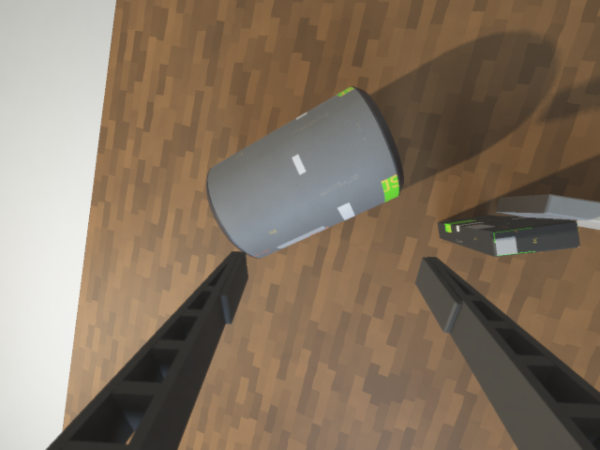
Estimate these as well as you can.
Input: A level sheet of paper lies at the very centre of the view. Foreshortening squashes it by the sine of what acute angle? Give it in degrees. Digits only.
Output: 78
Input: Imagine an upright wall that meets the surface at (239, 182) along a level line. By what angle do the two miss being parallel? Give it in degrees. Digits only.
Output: 76
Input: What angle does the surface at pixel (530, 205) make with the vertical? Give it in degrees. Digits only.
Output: 0
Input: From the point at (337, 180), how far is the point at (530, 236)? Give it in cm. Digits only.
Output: 9.2
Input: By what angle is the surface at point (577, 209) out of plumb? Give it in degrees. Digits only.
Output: 90
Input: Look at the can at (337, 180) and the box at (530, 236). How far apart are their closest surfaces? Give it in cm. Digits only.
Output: 4.0
